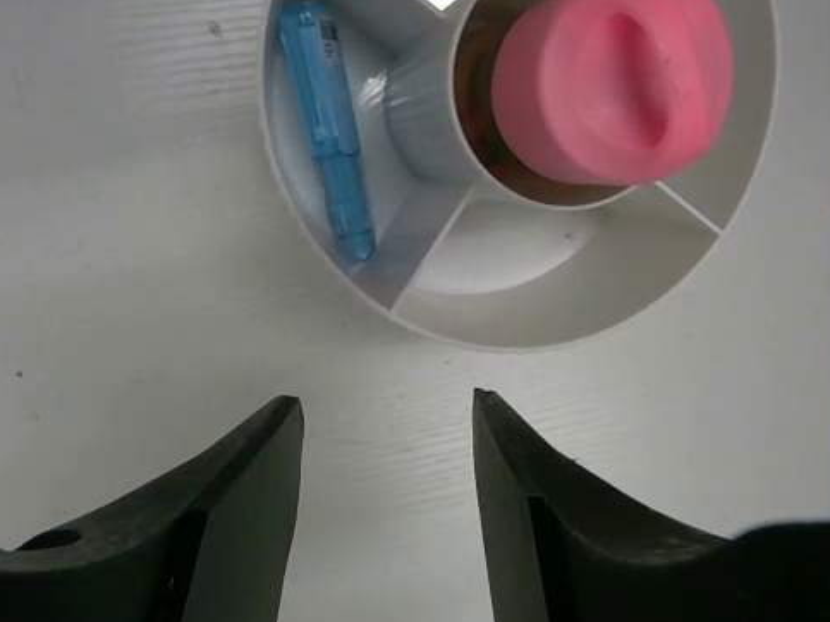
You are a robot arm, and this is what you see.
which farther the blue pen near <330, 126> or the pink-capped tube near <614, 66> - the blue pen
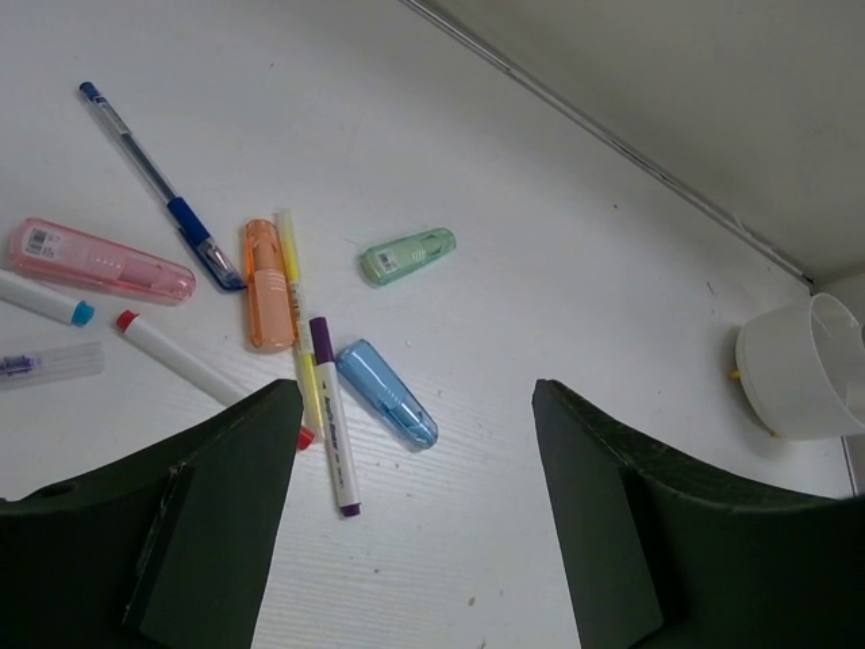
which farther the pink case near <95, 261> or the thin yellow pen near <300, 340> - the thin yellow pen
